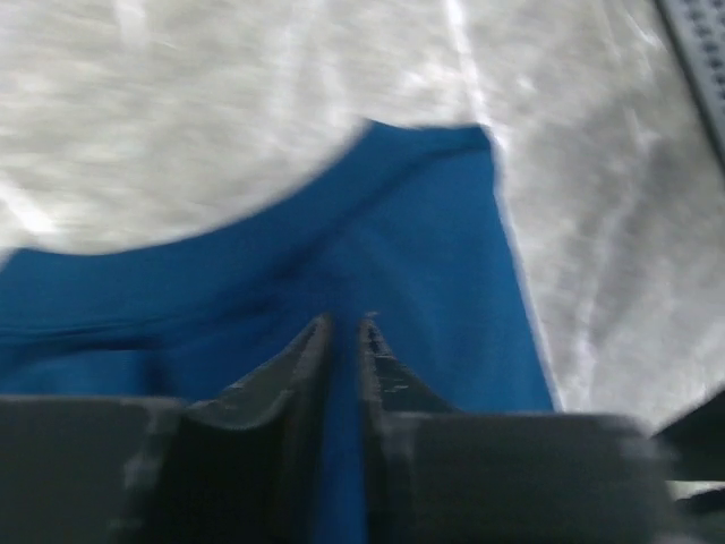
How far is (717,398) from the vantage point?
0.160m

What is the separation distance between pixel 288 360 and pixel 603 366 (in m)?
0.206

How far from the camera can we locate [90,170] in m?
0.149

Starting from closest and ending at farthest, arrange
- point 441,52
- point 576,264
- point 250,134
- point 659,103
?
point 250,134, point 441,52, point 576,264, point 659,103

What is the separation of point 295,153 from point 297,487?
0.130 m

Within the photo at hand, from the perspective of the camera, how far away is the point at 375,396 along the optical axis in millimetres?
82

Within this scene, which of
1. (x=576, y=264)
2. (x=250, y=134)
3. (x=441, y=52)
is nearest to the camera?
(x=250, y=134)

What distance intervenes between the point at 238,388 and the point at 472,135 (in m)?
0.172

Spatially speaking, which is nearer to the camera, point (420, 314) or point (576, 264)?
point (420, 314)

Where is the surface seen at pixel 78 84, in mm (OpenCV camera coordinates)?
(-96, -65, 149)

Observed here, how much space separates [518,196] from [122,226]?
179 mm

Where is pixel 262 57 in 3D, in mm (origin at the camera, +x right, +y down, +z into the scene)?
(-39, -87, 176)

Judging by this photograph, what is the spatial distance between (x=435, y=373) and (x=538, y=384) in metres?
0.061

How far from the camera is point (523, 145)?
0.751 feet

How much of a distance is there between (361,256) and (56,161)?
0.111 m

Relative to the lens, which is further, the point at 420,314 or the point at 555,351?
the point at 555,351

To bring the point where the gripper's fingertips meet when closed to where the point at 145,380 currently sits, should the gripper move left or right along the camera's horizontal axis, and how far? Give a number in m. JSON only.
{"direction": "left", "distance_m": 0.066}

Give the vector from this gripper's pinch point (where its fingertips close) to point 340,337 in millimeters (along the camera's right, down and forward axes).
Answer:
(-2, 7, 25)

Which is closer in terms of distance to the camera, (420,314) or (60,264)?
(60,264)

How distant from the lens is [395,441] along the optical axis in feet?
0.129

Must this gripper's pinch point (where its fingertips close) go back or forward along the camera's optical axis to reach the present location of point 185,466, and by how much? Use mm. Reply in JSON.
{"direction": "back", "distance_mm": 108}

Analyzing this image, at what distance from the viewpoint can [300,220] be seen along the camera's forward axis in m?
0.174

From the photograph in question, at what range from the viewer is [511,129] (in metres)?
0.226

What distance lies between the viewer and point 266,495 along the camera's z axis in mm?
61

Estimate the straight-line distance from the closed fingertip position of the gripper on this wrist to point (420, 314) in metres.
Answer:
0.048

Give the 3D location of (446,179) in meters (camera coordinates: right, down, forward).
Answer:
(0.038, -0.043, 0.198)

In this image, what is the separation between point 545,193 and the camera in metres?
0.233
